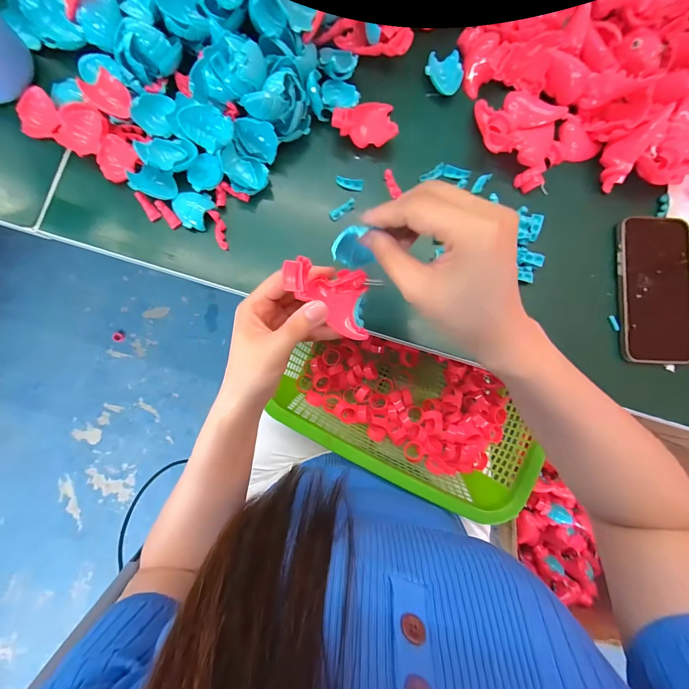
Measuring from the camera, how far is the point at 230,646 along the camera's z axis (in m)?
0.148

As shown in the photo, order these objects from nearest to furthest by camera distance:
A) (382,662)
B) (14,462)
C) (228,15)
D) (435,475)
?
(382,662), (228,15), (435,475), (14,462)

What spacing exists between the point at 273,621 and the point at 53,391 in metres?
1.387

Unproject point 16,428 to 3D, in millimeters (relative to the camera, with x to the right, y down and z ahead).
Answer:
(-1081, 277, 1050)

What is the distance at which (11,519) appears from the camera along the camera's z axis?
103.1cm

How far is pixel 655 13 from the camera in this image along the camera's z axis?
342 mm

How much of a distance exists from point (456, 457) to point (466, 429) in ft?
0.136

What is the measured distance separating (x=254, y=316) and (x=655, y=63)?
0.498m

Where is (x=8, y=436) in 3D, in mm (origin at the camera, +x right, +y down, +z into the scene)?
(-1099, 302, 1043)

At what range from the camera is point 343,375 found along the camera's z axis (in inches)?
17.87

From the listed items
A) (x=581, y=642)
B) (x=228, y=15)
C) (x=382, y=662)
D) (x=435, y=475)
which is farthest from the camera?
(x=435, y=475)

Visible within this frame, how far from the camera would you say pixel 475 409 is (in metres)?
0.442

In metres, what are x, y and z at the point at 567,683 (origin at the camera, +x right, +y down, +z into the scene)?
(0.107, 0.162, 0.153)

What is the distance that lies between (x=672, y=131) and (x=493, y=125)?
182 mm

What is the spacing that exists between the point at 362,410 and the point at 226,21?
448mm

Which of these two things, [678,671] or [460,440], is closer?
[678,671]

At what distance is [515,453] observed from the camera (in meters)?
0.402

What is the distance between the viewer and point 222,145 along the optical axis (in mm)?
312

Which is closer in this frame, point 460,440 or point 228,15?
point 228,15

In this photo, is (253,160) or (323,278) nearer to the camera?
(323,278)

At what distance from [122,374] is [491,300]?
1158 mm

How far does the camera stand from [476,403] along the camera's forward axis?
0.443 metres

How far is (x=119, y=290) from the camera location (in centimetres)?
105.4
